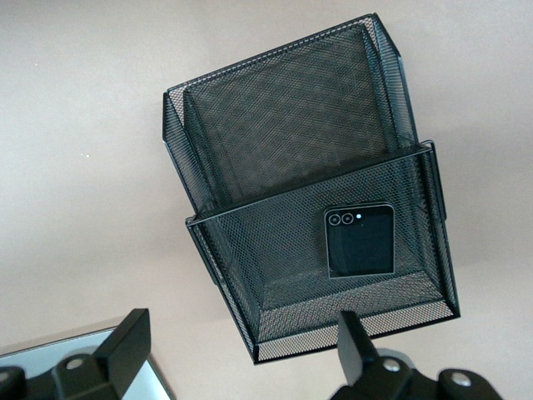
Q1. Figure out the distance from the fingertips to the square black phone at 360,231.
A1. 20.4 centimetres

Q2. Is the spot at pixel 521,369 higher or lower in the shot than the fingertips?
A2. lower

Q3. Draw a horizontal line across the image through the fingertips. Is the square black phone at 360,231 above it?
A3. yes

